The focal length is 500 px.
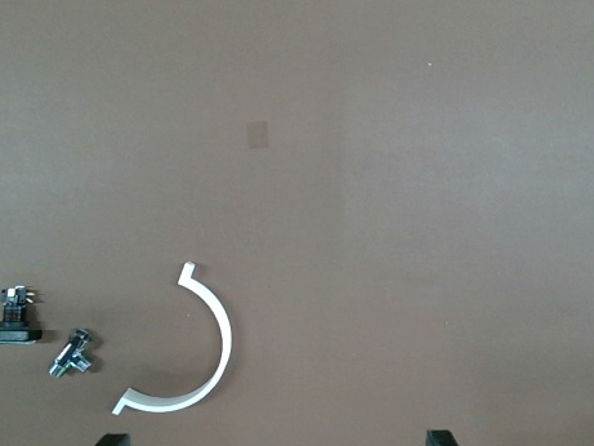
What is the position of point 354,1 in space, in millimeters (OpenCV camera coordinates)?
(66, -250, 580)

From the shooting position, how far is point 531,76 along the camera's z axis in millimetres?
585

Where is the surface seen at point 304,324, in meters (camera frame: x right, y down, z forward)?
(0.009, 0.120, 0.584)

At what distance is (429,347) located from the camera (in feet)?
1.928

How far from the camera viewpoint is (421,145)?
584 millimetres

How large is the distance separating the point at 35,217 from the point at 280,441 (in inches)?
15.23

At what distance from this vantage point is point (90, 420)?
0.581 meters

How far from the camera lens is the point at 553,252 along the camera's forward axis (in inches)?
23.16

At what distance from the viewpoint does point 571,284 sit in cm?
58.9

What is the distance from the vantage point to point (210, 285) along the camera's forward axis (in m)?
0.582

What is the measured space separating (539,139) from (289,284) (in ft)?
1.118

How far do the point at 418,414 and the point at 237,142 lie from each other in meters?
0.389

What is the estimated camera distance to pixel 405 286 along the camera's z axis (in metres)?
0.586

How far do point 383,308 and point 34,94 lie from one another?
0.467 metres

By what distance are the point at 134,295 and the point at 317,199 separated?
24.0 centimetres

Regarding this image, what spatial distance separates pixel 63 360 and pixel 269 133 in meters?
0.349

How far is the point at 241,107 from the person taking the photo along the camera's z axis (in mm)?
579

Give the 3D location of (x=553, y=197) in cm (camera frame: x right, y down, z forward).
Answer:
(30.6, -3.0, 58.7)
